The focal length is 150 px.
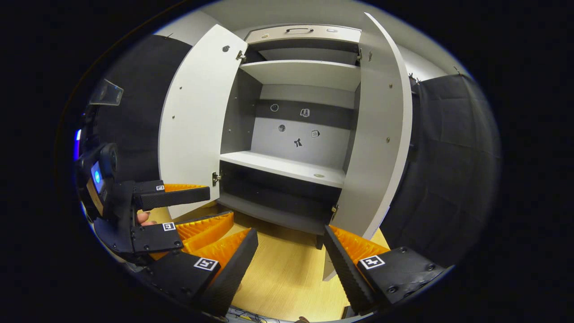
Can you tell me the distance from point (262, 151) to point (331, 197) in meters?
0.443

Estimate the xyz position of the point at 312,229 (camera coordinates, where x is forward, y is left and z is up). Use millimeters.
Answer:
(461, -90, -261)

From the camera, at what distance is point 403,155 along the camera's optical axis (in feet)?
0.431

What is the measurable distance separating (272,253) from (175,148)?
504mm

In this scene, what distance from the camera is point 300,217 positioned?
1.724ft

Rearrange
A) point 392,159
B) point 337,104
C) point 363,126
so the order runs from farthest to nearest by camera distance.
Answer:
1. point 337,104
2. point 363,126
3. point 392,159

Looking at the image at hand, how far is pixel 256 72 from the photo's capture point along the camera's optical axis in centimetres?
50.2

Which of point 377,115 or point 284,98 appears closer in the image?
point 377,115

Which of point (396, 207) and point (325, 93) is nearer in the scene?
point (325, 93)

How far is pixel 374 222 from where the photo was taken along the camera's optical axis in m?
0.159

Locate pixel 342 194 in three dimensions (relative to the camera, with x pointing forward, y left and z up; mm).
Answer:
(387, -159, -96)

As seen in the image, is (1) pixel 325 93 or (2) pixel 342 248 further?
(1) pixel 325 93

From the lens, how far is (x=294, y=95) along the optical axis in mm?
634

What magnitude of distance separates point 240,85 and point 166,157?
1.457 feet

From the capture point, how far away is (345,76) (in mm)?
427

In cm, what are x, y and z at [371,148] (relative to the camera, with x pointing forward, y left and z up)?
(22.9, -15.5, 3.4)

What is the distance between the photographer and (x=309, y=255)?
43.8 centimetres

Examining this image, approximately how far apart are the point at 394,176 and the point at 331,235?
0.363 ft

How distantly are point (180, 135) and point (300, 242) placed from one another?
60.7 cm

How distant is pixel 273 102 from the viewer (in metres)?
0.667

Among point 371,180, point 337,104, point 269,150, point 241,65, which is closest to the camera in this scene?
point 371,180

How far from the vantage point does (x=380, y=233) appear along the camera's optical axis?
1.926ft

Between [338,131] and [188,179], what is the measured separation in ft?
2.125
